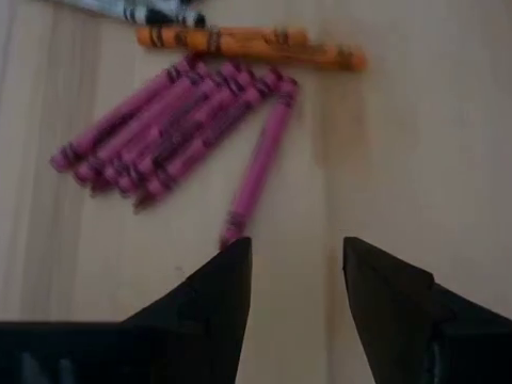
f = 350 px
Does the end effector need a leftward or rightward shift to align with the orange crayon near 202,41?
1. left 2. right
1

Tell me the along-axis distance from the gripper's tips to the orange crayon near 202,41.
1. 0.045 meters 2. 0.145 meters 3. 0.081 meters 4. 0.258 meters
3

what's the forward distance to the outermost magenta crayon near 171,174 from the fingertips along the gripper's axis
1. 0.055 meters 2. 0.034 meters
1

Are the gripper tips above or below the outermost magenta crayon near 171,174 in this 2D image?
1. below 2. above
1

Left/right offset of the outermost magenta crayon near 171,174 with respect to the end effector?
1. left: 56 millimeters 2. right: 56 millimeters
1

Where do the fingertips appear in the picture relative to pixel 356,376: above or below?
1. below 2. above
2

